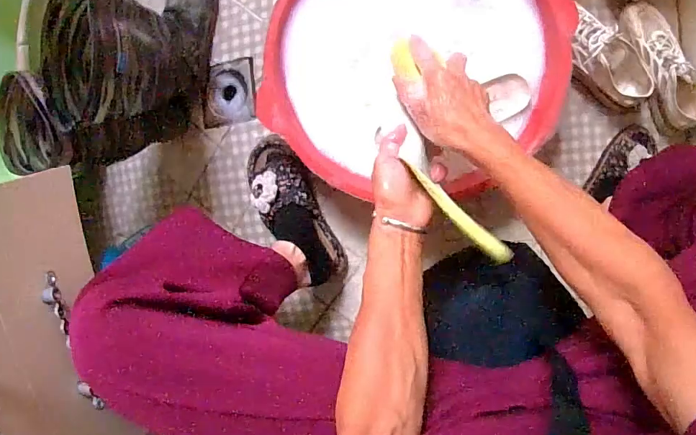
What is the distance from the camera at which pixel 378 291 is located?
0.393 meters

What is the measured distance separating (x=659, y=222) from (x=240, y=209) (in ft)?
2.135

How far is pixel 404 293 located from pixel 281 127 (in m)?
0.302

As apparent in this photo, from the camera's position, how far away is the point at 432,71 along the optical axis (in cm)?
41.8

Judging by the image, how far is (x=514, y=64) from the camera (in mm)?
548

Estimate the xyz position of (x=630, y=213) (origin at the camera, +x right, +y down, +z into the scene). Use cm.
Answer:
(35.3, -0.4, 47.4)

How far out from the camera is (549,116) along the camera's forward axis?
20.55 inches

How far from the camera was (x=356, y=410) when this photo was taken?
343 millimetres

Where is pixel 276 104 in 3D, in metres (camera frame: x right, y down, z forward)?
(-0.102, -0.150, 0.583)

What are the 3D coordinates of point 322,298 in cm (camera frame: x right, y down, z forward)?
(-5.0, 14.4, 79.0)

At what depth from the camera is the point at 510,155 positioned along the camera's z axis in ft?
1.172

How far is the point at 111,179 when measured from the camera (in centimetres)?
80.3

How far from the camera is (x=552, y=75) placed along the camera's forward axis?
0.515 meters

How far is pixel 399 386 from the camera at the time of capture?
35.4 centimetres
